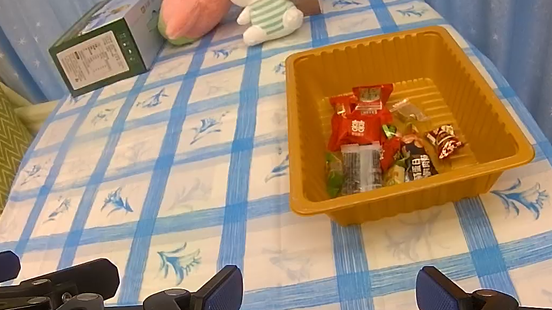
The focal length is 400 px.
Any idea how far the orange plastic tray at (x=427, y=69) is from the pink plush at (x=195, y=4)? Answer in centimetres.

47.8 centimetres.

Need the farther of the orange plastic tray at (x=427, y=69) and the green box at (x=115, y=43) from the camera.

The green box.

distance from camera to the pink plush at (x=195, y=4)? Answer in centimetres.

70.7 centimetres.

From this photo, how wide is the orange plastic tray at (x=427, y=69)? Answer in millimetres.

217 millimetres.

